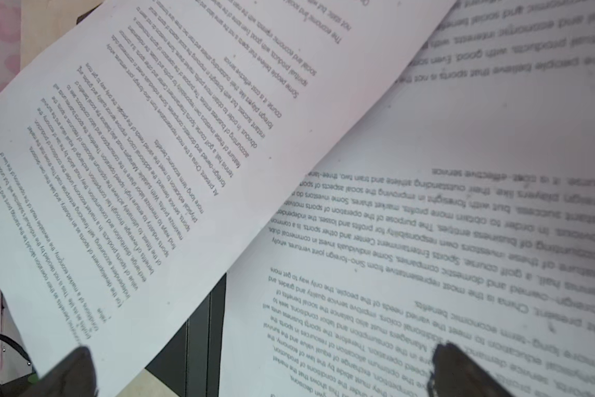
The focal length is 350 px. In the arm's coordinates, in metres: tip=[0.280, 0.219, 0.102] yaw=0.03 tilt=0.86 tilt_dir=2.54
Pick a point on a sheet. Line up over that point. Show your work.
Sheet: at (142, 148)
Where the gripper would land: (391, 282)
Offset right in the picture ≈ -0.134 m
Offset up in the picture ≈ 0.060 m
Picture right, in the arm's axes = (cos(yaw), sin(yaw)) = (cos(0.03), sin(0.03)) = (1.000, 0.030)
Picture up, in the arm's axes = (-sin(yaw), cos(yaw)) = (-0.030, 1.000)
Move = offset right × picture right + offset up × picture up = -0.134 × (1.000, 0.030) + 0.060 × (-0.030, 1.000) = (-0.136, 0.056) m
New position = tip + move = (0.280, 0.219) + (-0.136, 0.056) = (0.144, 0.275) m
Distance to move = √((-0.136)² + 0.056²) = 0.147 m
Lined up before moving (within 0.02 m)? 0.147 ≥ 0.02, so no
